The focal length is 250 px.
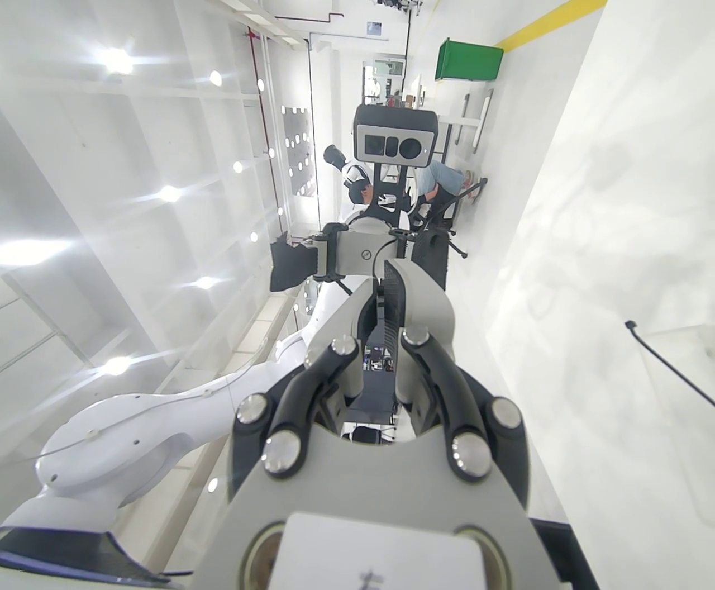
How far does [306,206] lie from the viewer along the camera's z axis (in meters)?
6.88

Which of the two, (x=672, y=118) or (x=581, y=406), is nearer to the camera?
(x=672, y=118)

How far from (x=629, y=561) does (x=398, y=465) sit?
27.1 cm

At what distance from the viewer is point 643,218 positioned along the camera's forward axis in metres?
0.20

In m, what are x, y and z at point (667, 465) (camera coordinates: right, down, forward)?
(0.193, 0.127, 0.165)

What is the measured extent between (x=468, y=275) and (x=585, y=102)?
2138 millimetres

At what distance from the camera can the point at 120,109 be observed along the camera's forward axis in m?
3.36

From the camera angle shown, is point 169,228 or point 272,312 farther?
point 272,312

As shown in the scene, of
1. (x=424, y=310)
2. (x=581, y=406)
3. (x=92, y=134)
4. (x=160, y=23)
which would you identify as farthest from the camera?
(x=160, y=23)

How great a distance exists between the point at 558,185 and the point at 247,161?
656.5cm

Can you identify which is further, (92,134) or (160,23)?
(160,23)

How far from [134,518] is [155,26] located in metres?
6.99

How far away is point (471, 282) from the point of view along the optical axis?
2223mm

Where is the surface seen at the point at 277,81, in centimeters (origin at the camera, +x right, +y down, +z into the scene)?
(-245.3, -468.8, 600.1)

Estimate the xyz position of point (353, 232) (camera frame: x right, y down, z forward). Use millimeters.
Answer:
(-22, -36, 210)

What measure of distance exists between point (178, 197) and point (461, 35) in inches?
188.14

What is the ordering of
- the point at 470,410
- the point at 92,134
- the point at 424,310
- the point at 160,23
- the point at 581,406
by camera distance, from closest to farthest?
the point at 470,410
the point at 424,310
the point at 581,406
the point at 92,134
the point at 160,23

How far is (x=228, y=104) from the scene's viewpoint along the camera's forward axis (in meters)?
4.95

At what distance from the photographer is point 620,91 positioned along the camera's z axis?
228 millimetres

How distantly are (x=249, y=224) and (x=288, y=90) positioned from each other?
11.178 ft

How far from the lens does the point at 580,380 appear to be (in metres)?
0.24

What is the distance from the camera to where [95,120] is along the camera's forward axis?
3135mm

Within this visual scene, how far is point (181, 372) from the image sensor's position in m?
4.71
